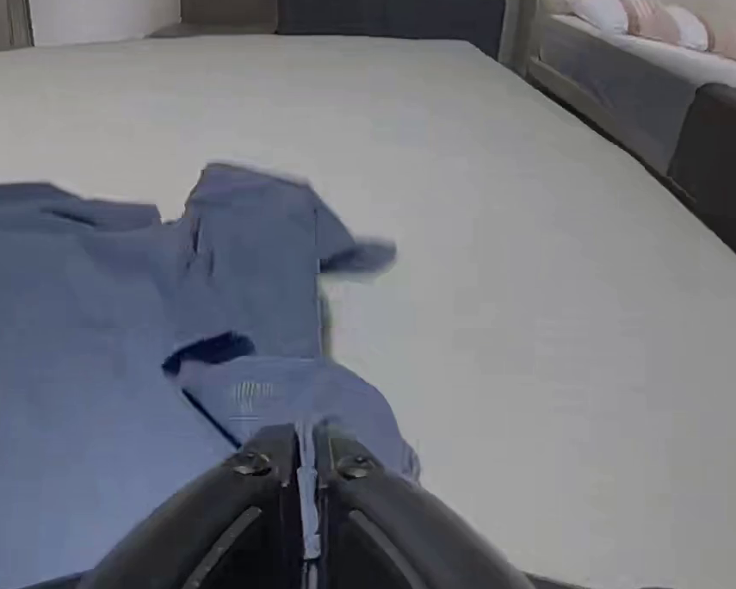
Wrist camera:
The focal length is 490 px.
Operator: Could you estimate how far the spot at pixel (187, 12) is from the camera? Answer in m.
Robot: 1.525 meters
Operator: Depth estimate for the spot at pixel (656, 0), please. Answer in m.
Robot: 2.199 meters
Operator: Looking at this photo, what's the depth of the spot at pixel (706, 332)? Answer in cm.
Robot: 34.3 centimeters
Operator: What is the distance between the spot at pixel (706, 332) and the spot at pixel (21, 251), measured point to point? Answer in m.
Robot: 0.530 meters
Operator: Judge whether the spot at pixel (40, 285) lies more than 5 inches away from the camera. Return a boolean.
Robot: true
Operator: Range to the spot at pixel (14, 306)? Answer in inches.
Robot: 9.8 inches
